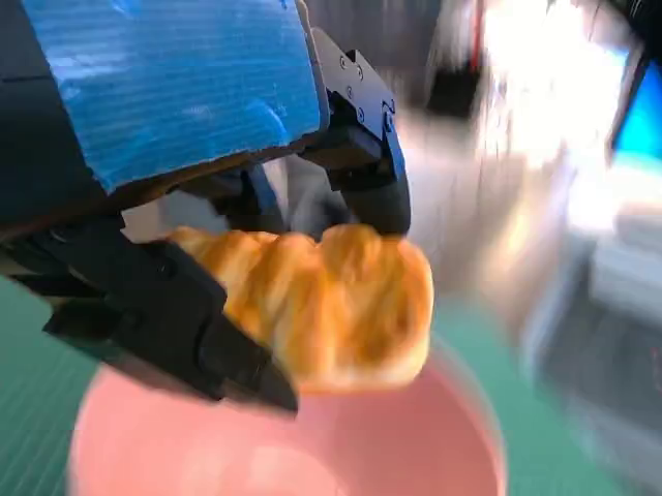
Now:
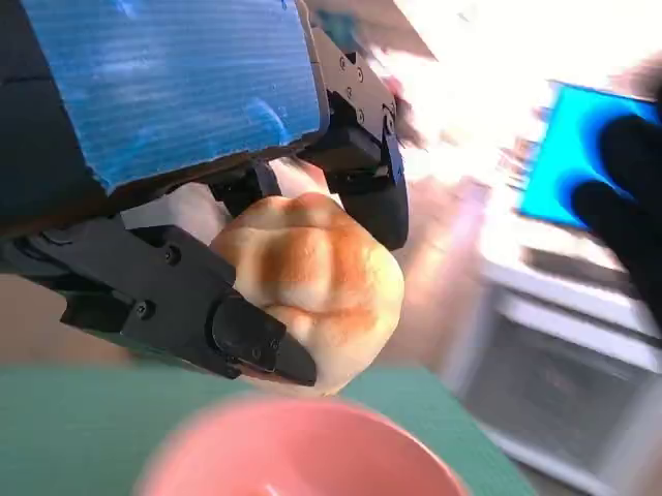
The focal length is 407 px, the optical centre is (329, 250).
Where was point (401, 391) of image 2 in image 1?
[453, 349]
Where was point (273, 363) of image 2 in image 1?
on the gripper
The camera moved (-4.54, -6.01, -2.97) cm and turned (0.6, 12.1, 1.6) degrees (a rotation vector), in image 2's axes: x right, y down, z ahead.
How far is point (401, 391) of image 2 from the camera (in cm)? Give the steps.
Match in image 1: (453, 349)
Lens distortion: small
With the camera's turn undone = (453, 349) rotated by (-0.6, -12.1, -1.6) degrees = (366, 347)
Disparity in y = 347 - 391 = -44 px
Pixels from centre = 347 - 250 = 97 px
Depth = (focal length * move down - pixels from centre * move ahead) / disparity = (407 * (-6.01) - 97 * (-2.97)) / (-44) = (-2446.07 - (-288.09)) / (-44) = -2157.98 / (-44) = 49.0 cm
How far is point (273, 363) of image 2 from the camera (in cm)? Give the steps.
Match in image 1: it moves with the camera, so can't triangulate
Depth: about 11.4 cm
